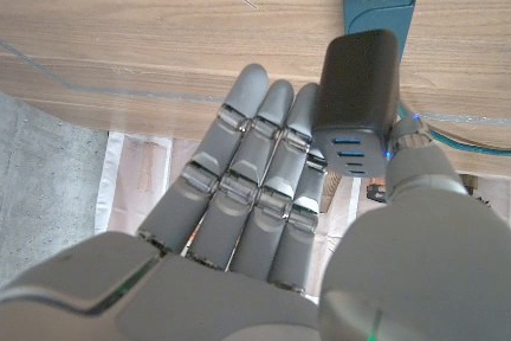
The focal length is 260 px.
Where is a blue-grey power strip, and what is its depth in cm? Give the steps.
Position in the image: (380, 7)
Edge pixels: (344, 23), (409, 23)
Size in the image = 409 - 344 = 65 px
Actual size ≈ 4.7 cm
Distance from the camera = focal length · actual size / size in the image = 260 · 4.7 / 65 = 18.8 cm
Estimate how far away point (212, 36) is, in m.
0.289
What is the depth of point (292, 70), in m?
0.329
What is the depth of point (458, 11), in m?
0.214
